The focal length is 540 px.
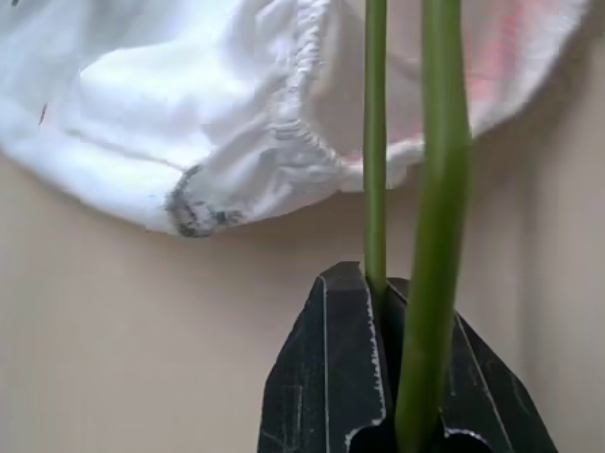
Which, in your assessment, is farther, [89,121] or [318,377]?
[89,121]

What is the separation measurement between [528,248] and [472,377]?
0.304ft

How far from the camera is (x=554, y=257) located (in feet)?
0.468

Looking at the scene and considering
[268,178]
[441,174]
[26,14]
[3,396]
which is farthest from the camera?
[26,14]

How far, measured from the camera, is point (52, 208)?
9.46 inches

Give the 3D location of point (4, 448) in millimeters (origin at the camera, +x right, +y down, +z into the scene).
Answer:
(-111, 83, 203)

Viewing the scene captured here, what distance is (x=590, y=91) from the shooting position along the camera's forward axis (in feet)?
0.494

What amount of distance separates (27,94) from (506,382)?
27.6 centimetres

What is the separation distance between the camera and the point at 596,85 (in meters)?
0.150

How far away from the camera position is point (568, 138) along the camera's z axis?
0.491 feet

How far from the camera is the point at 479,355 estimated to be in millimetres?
67

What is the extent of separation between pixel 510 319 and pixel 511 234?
0.024m

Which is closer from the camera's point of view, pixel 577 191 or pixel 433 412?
pixel 433 412

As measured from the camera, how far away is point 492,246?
149 millimetres

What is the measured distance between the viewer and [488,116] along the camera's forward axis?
14.7 cm

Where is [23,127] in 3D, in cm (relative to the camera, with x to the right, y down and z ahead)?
(-13.1, -4.7, 26.5)

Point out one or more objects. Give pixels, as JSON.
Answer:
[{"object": "wire", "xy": [439, 132]}]
